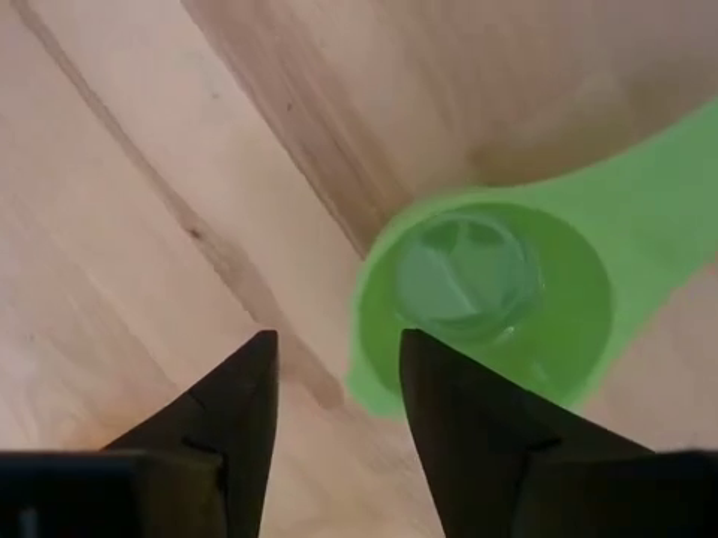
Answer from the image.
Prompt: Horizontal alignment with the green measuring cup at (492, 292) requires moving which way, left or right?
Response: right

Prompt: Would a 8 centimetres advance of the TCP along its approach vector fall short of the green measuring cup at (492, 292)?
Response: no

